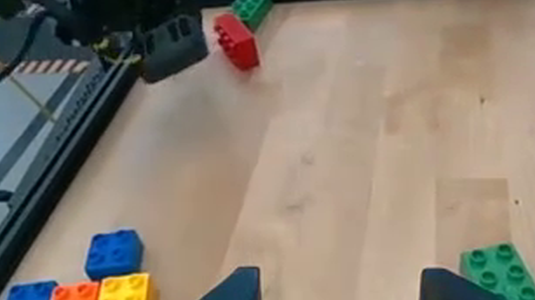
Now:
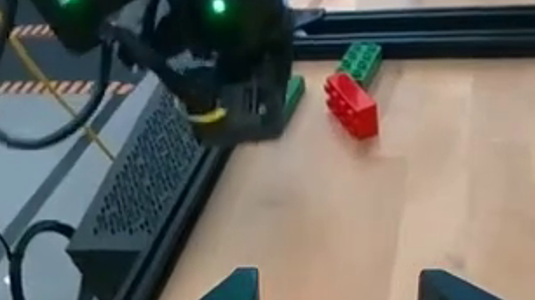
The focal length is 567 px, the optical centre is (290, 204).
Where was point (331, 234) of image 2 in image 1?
[208, 147]
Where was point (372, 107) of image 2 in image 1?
[249, 39]
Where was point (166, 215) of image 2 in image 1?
[64, 138]
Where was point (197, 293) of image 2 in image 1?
[89, 200]
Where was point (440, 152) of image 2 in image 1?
[309, 77]
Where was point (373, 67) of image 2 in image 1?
[261, 8]
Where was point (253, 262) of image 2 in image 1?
[139, 173]
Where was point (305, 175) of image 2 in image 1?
[193, 102]
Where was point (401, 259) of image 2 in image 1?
[263, 161]
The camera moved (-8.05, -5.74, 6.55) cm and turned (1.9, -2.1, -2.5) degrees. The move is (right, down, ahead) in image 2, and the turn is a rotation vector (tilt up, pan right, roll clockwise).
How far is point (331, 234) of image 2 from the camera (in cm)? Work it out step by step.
Match in image 1: (208, 147)
Lens distortion: small
With the camera's turn undone = (208, 147) rotated by (-1.9, 2.1, 2.5) degrees = (231, 163)
Shift in x = 231 - 331 = -100 px
Pixels from centre = 231 - 290 = -59 px
Depth = (focal length · move right - pixels from centre · move ahead) / shift = (567 · (-8.05) - (-59) · 6.55) / (-100) = (-4564.35 - (-386.45)) / (-100) = -4177.9 / (-100) = 41.8 cm
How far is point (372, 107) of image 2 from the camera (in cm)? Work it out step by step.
Match in image 1: (249, 39)
Lens distortion: small
With the camera's turn undone = (249, 39) rotated by (-1.9, 2.1, 2.5) degrees = (277, 58)
Shift in x = 277 - 372 = -95 px
Pixels from centre = 277 - 290 = -13 px
Depth = (focal length · move right - pixels from centre · move ahead) / shift = (567 · (-8.05) - (-13) · 6.55) / (-95) = (-4564.35 - (-85.15)) / (-95) = -4479.2 / (-95) = 47.1 cm
